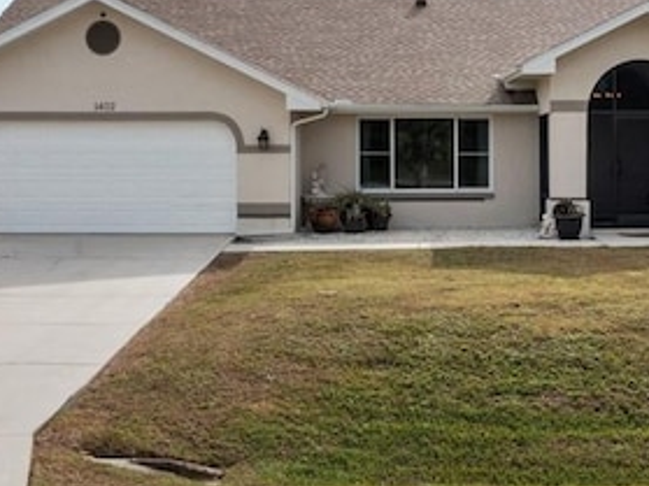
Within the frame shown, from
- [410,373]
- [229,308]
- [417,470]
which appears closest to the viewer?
[417,470]

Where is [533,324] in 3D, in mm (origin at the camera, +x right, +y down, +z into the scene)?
(2129, 828, 10487)

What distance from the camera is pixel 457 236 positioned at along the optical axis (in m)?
18.5

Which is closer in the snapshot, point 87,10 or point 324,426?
point 324,426

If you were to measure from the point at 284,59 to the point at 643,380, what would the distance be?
45.5ft

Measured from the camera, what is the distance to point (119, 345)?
1098 centimetres

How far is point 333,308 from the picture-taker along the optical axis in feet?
37.2

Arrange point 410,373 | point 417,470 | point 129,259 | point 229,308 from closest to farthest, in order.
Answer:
point 417,470, point 410,373, point 229,308, point 129,259

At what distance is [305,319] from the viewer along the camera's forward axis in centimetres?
1098

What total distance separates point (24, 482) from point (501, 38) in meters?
16.8

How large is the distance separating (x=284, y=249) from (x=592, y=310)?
22.8ft

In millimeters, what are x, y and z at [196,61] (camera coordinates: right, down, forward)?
(-2243, -3207, 18398)

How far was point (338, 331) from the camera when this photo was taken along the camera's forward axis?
1057 centimetres

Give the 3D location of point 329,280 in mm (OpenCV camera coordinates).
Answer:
(72, 466, 13379)

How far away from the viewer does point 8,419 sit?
8.91 metres

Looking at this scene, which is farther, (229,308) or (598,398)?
(229,308)

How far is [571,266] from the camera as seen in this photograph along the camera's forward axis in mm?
14321

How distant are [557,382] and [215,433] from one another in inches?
120

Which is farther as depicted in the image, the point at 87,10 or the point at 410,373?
the point at 87,10

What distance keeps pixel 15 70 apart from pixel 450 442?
12965mm

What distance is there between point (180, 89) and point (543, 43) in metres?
8.12

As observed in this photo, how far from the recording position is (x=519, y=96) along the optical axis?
1961cm

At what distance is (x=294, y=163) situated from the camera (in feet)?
61.9
